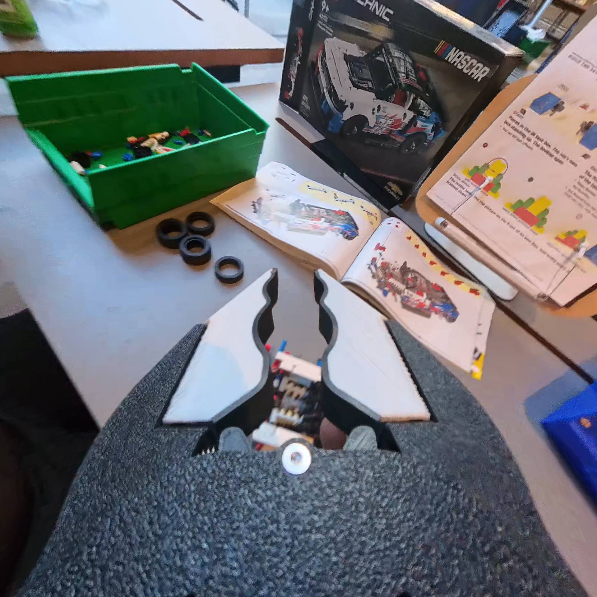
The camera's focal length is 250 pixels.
The spot at (81, 219) lies at roughly 368 millimetres from the camera.
The spot at (466, 369) lies at roughly 390 millimetres from the camera.
The spot at (529, 123) lies at roughly 370 millimetres from the camera.
The spot at (224, 375) lies at roughly 74 millimetres from the camera.
The spot at (222, 365) lies at roughly 77 millimetres from the camera.
The spot at (222, 400) lies at roughly 67 millimetres from the camera.
The z-distance from the camera to the spot at (193, 134) is 506 millimetres.
The distance of the spot at (222, 365) from the spot at (193, 134) is about 586 millimetres.
